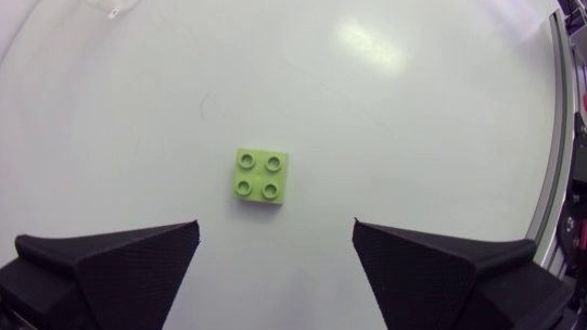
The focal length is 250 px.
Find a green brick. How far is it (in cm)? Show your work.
Position in the image: (259, 165)
Opposite edges: (234, 173), (285, 179)
Apparent size = sqrt((285 - 234)^2 + (179 - 173)^2) = 51 px
Physical size: about 3.1 cm
Depth = focal length * physical size / apparent size = 250 * 3.1 / 51 = 15.2 cm
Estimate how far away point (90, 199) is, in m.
0.18
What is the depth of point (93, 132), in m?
0.18
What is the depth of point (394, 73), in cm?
16.6
